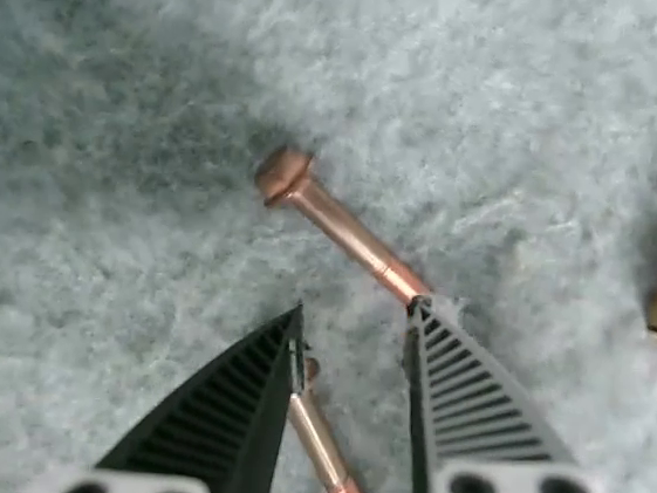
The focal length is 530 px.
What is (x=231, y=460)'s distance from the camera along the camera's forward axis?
85 mm

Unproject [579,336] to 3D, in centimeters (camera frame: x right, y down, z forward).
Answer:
(8.7, 3.1, 18.5)

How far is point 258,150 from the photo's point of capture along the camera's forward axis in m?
0.149

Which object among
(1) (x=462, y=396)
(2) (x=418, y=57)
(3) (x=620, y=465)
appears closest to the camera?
(1) (x=462, y=396)

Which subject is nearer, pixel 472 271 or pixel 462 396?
pixel 462 396

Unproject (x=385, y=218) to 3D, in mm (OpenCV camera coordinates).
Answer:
(18, -9, 162)

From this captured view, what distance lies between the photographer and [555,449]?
77 mm

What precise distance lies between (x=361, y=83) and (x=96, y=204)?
3.21 inches

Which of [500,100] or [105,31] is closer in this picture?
[105,31]

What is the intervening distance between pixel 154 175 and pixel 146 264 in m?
0.024

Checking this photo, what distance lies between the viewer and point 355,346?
0.162m

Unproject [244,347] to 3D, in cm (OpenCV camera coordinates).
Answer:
(-1.8, 2.2, 11.4)

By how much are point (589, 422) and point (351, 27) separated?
15.6 centimetres

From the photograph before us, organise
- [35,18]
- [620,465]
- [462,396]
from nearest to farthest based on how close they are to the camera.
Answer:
[462,396] → [35,18] → [620,465]

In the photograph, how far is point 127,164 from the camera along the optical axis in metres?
0.139

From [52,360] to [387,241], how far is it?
98mm

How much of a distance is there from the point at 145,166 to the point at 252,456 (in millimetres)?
83

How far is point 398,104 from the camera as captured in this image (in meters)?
0.161

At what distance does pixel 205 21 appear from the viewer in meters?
0.142

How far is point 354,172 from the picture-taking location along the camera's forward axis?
158mm

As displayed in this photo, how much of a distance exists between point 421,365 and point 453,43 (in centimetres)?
10.9

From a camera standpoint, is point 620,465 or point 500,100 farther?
point 620,465

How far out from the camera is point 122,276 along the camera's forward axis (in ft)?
0.461
